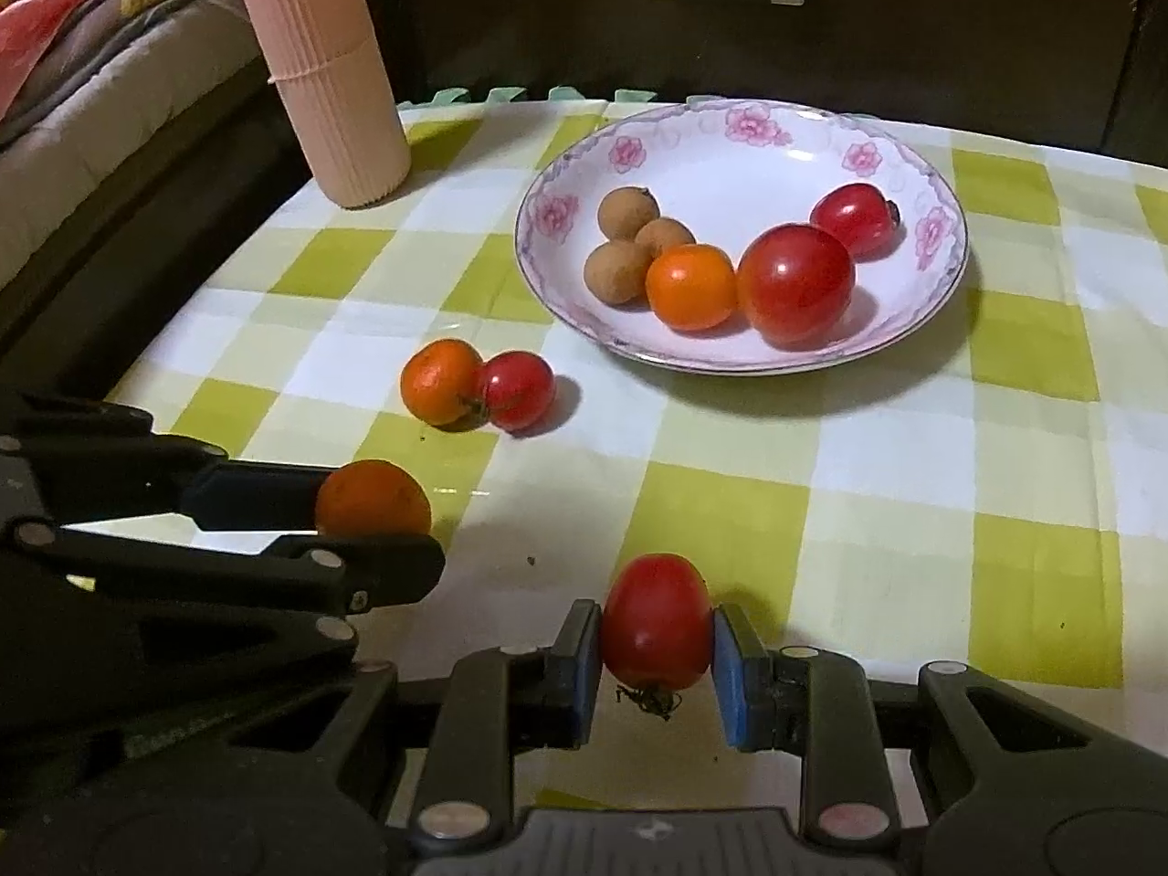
the small red tomato at <517, 381> grip opening ... 2.6 centimetres
greater camera distance (the small red tomato at <517, 381>, the plate) ... The plate
the green-checked cloth camera range ... 20.4 centimetres
measured distance the plate at <725, 166> to the small red tomato at <517, 381> ... 16.2 centimetres
